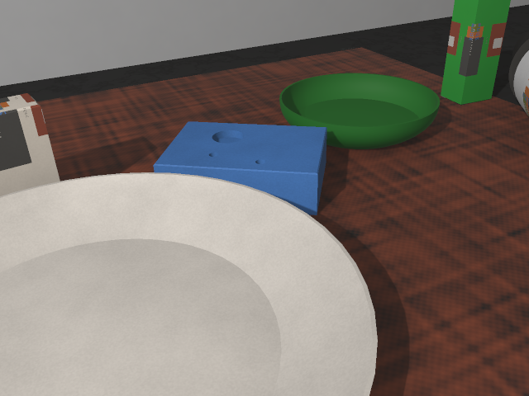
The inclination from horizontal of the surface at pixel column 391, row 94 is 54°.
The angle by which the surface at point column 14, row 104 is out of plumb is 90°.
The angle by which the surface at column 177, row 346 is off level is 0°.
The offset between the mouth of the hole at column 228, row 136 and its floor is 0.4 cm.
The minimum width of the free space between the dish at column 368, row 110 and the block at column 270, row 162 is 0.7 cm.
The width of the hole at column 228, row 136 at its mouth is 1.6 cm.
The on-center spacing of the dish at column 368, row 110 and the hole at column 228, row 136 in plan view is 9.0 cm.
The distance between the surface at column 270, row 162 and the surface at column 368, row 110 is 11.7 cm.
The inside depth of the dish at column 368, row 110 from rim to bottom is 1.4 cm.
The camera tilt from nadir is 60°.
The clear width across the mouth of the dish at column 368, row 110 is 8.8 cm.
